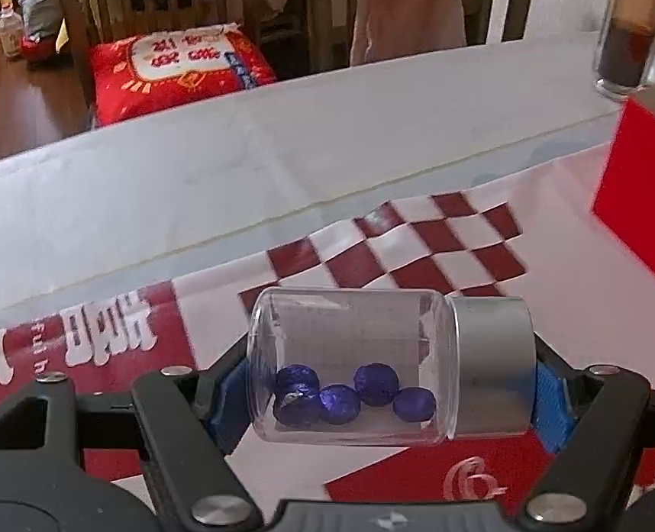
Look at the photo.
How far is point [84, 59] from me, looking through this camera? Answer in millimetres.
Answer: roughly 1072 millimetres
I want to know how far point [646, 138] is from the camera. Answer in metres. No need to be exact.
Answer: roughly 0.33 metres
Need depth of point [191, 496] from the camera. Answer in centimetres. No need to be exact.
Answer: roughly 7 centimetres
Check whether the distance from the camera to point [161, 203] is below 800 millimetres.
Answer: yes
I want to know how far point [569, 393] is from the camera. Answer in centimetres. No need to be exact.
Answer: roughly 10 centimetres
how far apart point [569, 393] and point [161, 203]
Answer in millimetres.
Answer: roughly 375 millimetres
